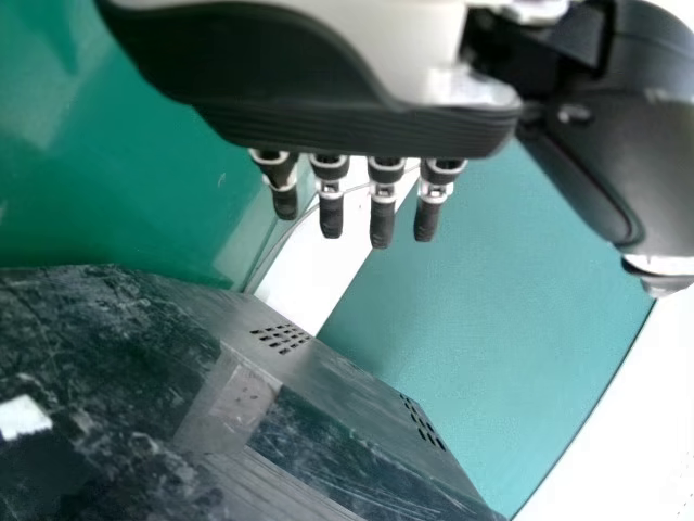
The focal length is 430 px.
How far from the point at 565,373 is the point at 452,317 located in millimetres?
221

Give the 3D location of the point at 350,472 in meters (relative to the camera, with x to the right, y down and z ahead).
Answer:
(-0.002, 0.090, 0.155)

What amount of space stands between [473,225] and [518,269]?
0.333 ft

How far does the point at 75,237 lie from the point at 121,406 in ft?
0.371

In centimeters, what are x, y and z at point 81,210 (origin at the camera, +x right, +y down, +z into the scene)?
(-13.6, -2.0, 18.1)

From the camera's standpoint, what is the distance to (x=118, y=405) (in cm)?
11.3

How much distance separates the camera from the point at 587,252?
24.46 inches

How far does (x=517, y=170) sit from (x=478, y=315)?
0.233 meters

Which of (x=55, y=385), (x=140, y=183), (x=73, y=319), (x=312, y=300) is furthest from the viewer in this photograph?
(x=312, y=300)

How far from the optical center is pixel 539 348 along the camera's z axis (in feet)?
2.051

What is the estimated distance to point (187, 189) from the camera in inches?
10.77

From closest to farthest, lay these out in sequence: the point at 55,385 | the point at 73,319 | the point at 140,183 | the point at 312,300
the point at 55,385 < the point at 73,319 < the point at 140,183 < the point at 312,300

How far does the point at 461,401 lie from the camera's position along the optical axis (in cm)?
63.2

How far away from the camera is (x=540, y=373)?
62.5cm

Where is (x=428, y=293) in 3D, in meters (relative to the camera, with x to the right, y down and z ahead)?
(0.110, 0.067, 0.633)

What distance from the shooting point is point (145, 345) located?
0.513 feet

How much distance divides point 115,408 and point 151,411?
1.3cm

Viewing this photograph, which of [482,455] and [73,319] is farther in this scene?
[482,455]

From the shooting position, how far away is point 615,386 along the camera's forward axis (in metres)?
0.607

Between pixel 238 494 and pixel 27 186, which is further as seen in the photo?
pixel 27 186

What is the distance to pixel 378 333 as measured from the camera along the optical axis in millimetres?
638

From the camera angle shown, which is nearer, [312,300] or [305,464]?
[305,464]
